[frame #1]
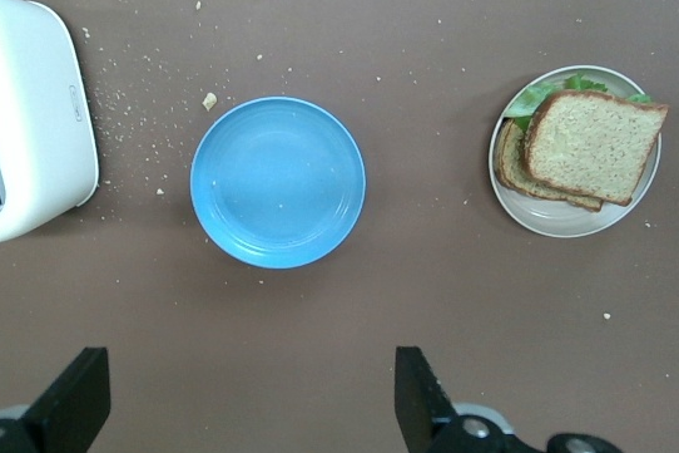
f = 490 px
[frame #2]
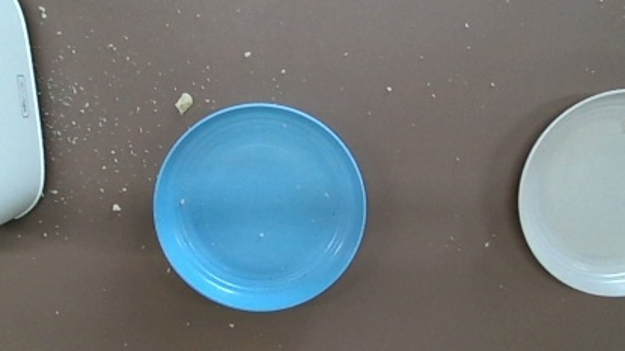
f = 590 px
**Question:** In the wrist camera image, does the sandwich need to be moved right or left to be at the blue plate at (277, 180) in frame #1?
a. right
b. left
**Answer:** b

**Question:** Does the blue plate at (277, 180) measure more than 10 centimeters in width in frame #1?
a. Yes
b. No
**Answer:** a

